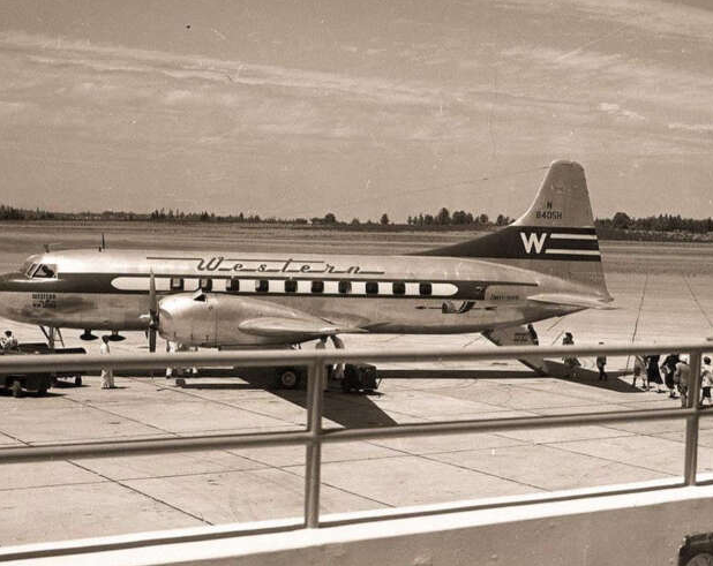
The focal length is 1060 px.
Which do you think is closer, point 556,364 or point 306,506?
point 306,506

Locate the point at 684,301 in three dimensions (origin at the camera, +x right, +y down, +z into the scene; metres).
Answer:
(19.06, 1.10, 60.34)

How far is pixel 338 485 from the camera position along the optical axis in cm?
1341

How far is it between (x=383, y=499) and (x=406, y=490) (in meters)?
0.59

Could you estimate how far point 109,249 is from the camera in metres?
28.6

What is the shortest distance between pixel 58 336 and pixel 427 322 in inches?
408

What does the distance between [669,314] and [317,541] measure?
48670 mm

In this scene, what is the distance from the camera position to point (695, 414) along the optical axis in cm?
564

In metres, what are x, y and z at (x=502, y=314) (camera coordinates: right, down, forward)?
(3.96, 0.85, 28.54)

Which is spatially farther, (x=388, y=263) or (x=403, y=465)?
(x=388, y=263)

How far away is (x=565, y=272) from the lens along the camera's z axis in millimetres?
30446

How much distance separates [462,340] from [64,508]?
110 feet

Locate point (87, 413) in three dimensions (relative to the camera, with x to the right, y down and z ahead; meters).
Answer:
(-4.76, 2.31, 19.36)

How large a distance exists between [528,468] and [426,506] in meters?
9.41

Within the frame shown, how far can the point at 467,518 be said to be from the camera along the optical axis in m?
5.17

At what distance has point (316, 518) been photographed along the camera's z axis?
16.1ft

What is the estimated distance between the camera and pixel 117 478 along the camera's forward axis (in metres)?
13.4

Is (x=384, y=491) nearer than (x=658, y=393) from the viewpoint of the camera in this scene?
Yes

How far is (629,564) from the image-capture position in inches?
216

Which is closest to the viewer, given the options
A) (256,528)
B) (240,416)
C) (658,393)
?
(256,528)

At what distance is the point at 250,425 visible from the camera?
17.8 m

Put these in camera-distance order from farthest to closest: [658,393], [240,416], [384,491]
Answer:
1. [658,393]
2. [240,416]
3. [384,491]

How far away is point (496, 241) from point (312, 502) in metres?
26.0
